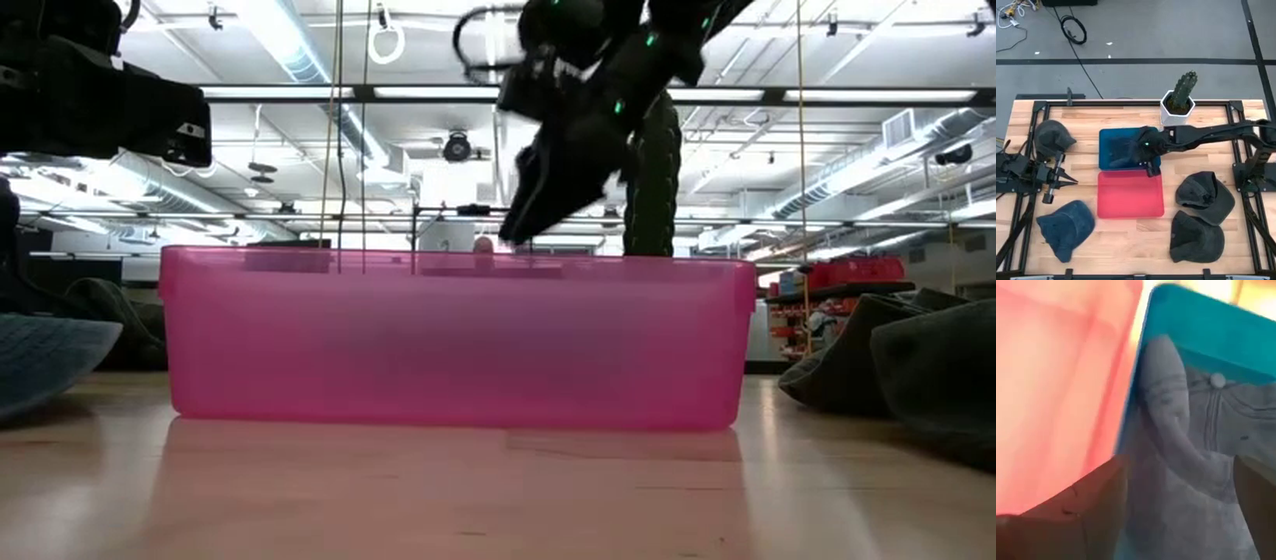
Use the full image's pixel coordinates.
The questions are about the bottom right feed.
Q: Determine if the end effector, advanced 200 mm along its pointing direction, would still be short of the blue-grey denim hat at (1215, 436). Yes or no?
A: no
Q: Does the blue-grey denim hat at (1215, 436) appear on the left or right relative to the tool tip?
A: right
